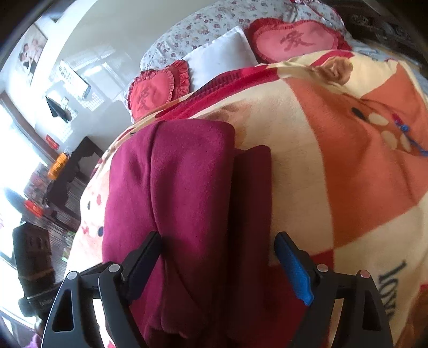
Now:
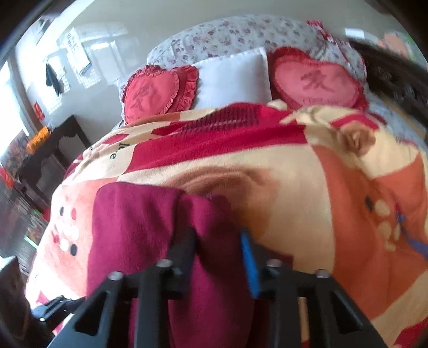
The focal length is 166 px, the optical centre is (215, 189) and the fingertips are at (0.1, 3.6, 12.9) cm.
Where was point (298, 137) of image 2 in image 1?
[271, 77]
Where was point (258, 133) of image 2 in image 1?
[235, 84]
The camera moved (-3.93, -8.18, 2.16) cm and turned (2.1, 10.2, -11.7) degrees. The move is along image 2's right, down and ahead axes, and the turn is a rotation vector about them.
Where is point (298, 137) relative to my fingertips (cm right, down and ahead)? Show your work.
Same point in image 1: (271, 77)
Lens distortion: too large to triangulate
Depth by eye ≈ 22.4 cm
Right of the camera ≈ 12.8 cm
Down from the camera ≈ -8.1 cm
From the fingertips = (right, down, depth) − fingertips = (12.8, -8.1, 22.4) − (0.1, 3.6, 12.9) = (12.7, -11.7, 9.5) cm
Between the fingers? no
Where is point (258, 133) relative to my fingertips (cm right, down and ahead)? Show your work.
Same point in image 1: (235, 84)
Lens distortion: too large to triangulate
Depth by eye ≈ 23.1 cm
Right of the camera ≈ 6.3 cm
Down from the camera ≈ -8.3 cm
From the fingertips = (right, down, depth) − fingertips = (6.3, -8.3, 23.1) − (0.1, 3.6, 12.9) = (6.2, -11.9, 10.2) cm
Between the fingers? no
